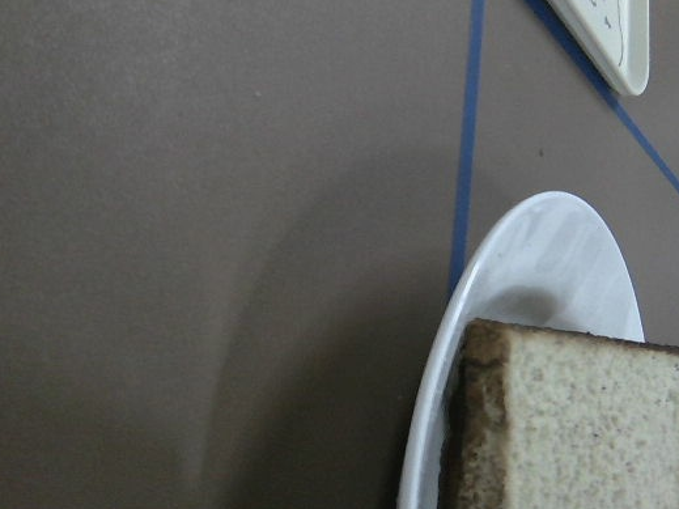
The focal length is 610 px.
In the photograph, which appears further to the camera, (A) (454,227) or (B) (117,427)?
(A) (454,227)

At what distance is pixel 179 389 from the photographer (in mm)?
136

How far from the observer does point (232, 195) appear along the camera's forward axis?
151 millimetres

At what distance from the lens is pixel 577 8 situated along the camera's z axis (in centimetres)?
31.4

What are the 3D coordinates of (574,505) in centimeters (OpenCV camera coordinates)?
(6.8, 7.3, 17.1)

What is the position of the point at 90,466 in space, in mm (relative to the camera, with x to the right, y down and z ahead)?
(-49, 42, 119)

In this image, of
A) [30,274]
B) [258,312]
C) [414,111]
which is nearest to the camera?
[30,274]

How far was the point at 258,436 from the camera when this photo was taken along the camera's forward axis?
151 mm

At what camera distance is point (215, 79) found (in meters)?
0.150

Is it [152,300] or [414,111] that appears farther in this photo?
[414,111]

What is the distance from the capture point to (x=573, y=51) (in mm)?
338

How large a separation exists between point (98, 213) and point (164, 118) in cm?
2.8

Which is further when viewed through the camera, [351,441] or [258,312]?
[351,441]

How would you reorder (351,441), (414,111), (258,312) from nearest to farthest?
1. (258,312)
2. (351,441)
3. (414,111)

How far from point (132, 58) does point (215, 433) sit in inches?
3.38

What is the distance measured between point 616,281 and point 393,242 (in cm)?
11.8

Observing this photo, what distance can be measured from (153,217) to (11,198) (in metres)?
0.029

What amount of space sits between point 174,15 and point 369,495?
0.141m

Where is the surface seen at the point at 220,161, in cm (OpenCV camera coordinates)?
(-2.9, -2.2, 14.9)

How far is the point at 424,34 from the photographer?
22.3cm

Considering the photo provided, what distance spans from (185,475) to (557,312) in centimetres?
16.6

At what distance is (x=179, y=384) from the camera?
13.6 centimetres

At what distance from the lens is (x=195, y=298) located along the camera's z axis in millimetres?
141
